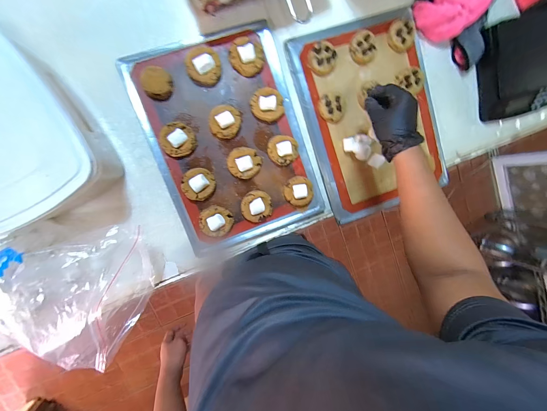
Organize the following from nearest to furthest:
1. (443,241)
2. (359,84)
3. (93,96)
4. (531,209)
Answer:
(443,241) < (93,96) < (359,84) < (531,209)

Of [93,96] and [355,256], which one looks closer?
[93,96]

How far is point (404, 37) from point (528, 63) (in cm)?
29.6

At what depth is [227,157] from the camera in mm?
527

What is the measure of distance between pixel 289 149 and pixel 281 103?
10.7 cm

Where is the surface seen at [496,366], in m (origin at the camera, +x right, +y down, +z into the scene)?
(0.148, 0.107, 0.154)

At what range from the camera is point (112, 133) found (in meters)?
0.502

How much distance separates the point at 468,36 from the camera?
0.580 metres

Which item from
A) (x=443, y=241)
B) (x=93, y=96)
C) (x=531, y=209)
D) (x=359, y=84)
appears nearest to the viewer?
(x=443, y=241)

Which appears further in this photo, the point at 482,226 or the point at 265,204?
the point at 482,226

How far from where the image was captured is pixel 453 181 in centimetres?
163.5

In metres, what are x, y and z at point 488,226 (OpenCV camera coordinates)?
(1.484, 0.142, 1.602)

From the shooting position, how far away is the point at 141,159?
51.4 centimetres

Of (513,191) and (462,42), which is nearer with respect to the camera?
(462,42)

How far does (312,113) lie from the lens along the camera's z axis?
0.557 meters

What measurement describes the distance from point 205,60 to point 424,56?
21.65 inches

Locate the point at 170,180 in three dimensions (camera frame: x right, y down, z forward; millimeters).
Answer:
(-234, -56, 523)

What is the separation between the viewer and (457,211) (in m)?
1.641

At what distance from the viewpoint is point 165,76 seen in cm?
49.2

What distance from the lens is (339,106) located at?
21.67 inches

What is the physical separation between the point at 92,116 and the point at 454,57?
879 mm

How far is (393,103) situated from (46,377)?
87.20 inches

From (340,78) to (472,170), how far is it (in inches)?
63.70
